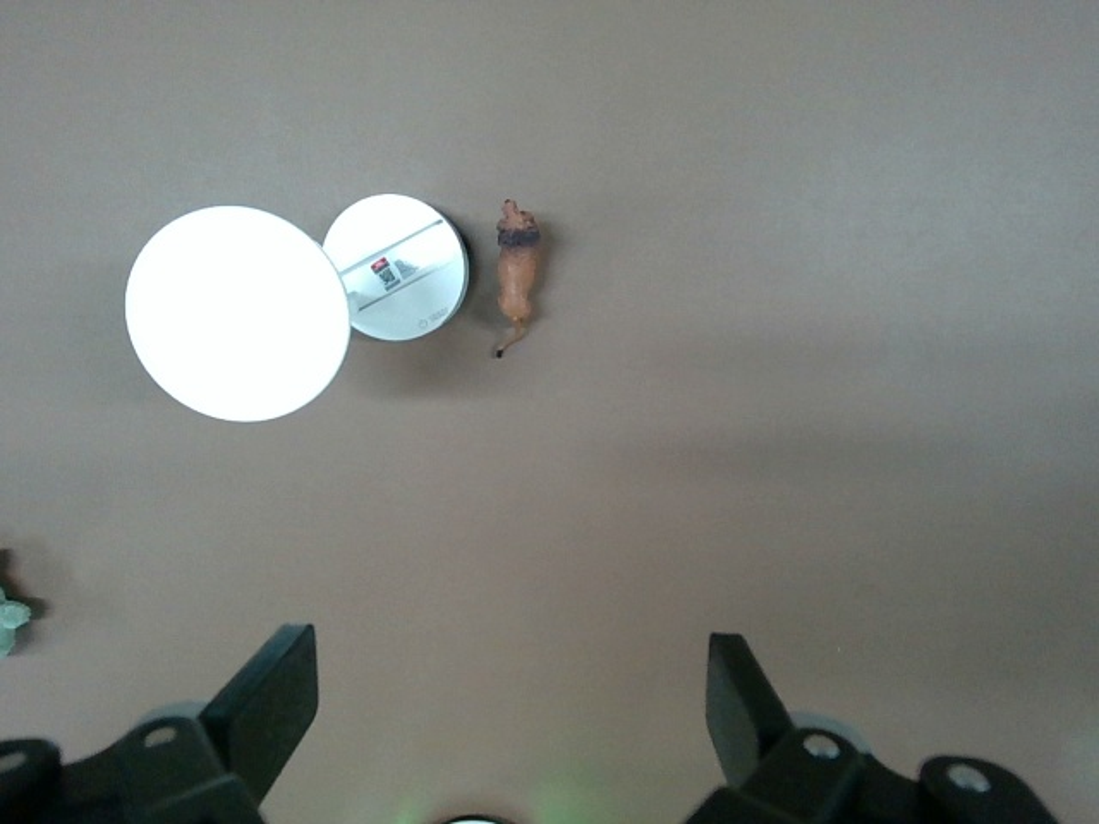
Can you tell whether the white round disc located at (237, 318) is broader than 230 mm?
Answer:
No
How far does the camera sit from the white round disc located at (237, 318)? No need to be exact.
Answer:
About 366 mm
